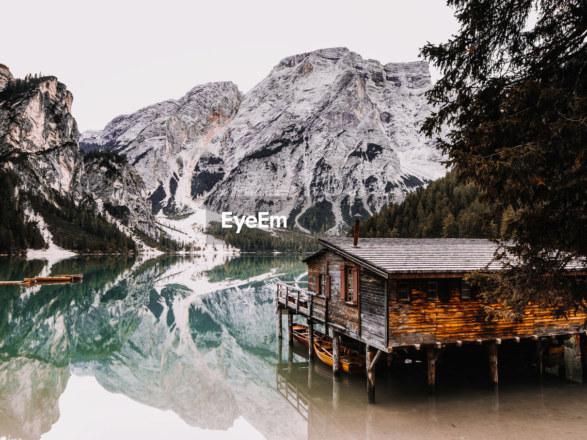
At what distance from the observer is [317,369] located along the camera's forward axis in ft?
75.2

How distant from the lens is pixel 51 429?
656 inches

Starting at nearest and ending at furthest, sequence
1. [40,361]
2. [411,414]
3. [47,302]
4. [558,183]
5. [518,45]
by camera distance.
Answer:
[558,183], [518,45], [411,414], [40,361], [47,302]

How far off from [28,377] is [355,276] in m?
18.2

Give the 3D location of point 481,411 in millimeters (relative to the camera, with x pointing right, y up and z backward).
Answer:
(6957, -7108, -15751)

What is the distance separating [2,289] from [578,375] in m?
62.6

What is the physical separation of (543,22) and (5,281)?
7211 cm

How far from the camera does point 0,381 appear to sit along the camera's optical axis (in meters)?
21.4

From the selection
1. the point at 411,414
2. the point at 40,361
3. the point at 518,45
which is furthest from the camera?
the point at 40,361

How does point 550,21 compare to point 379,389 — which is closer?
point 550,21

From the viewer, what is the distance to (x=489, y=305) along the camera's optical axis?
1713 centimetres

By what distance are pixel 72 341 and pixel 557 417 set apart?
31777 mm

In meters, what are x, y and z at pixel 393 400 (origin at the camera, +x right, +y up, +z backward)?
(4.04, -7.32, -17.35)

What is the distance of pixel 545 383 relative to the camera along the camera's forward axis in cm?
1930

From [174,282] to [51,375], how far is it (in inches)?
2223

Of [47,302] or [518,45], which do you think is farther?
[47,302]

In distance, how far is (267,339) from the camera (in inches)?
1270

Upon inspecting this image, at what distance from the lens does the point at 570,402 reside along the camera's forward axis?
16843 mm

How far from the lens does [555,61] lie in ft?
32.7

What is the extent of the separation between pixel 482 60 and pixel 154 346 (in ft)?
97.0

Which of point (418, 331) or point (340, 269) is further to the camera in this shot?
point (340, 269)

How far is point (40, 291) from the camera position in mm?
57429

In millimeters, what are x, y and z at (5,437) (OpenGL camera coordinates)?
(-9972, -7553, -15208)
